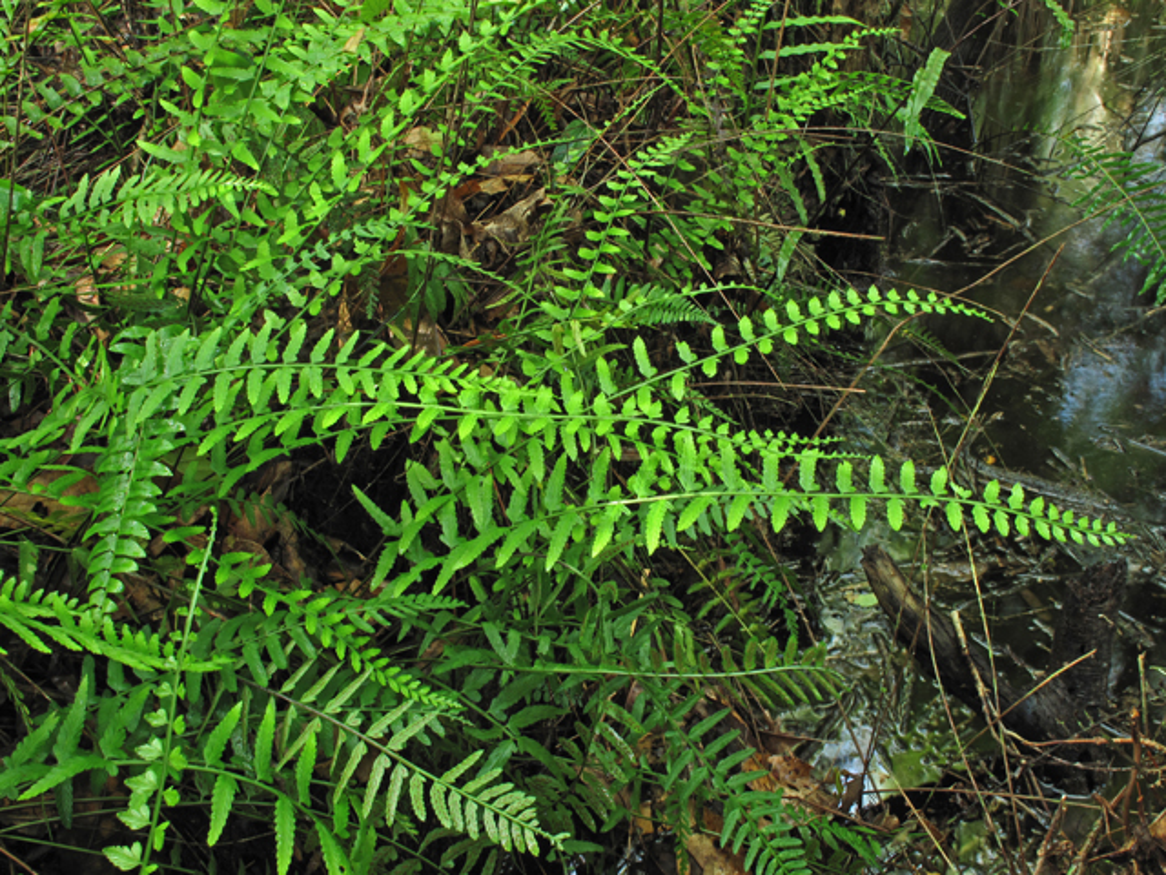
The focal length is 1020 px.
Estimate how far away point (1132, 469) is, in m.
1.184
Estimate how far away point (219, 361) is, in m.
0.585
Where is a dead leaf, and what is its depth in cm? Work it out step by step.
Location: (511, 221)
Opposite edges: (474, 241), (549, 199)
Span in pixels = √((549 - 474)² + (241 - 199)²) = 86 px
Physical span ≈ 7.5 cm
Depth = focal length · physical span / span in pixels = 1020 · 7.5 / 86 = 89.0 cm
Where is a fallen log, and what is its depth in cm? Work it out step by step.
Location: (975, 664)
Opposite edges: (879, 604), (1106, 677)
Span in pixels = √((1106 - 879)² + (677 - 604)²) = 238 px
Physical span ≈ 21.3 cm
Depth = focal length · physical span / span in pixels = 1020 · 21.3 / 238 = 91.3 cm
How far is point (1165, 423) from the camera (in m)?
1.246
